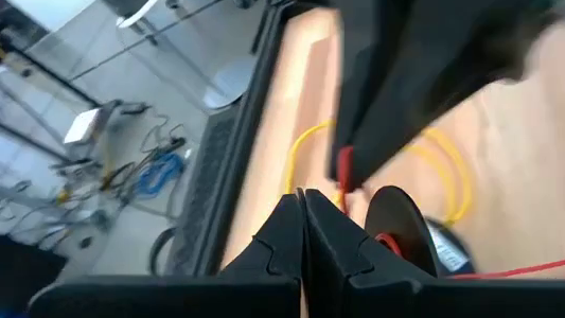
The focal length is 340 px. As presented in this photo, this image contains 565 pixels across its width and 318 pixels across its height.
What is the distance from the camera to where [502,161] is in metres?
0.242

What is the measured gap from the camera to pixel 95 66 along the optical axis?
359.6 cm

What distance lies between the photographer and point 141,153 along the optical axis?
2.133 m

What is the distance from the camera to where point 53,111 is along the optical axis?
3.172 metres

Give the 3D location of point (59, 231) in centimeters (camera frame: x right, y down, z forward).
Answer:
(-143.7, 46.9, 215.9)

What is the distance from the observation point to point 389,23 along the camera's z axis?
4.83 inches

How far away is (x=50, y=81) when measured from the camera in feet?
7.646

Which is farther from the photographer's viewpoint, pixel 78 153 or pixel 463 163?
pixel 78 153

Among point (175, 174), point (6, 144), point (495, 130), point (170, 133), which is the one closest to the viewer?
point (495, 130)

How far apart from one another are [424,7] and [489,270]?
17.7 cm

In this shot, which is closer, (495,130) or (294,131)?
(495,130)

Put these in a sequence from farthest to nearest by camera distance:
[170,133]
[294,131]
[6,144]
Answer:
[6,144]
[170,133]
[294,131]

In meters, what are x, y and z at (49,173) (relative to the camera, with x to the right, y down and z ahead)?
(-1.928, 0.118, 2.751)

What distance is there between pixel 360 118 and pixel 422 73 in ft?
0.084

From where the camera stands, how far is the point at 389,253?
0.218 ft

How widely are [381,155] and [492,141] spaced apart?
173 mm

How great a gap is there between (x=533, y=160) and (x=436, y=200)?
0.217 ft

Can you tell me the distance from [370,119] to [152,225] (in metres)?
1.742

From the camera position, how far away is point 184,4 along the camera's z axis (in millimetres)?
3201

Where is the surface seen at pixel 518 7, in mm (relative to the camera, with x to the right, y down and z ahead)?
(64, -41, 94)

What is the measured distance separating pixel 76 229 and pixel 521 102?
2.398 metres

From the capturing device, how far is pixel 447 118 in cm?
28.2

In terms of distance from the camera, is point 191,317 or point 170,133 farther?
point 170,133
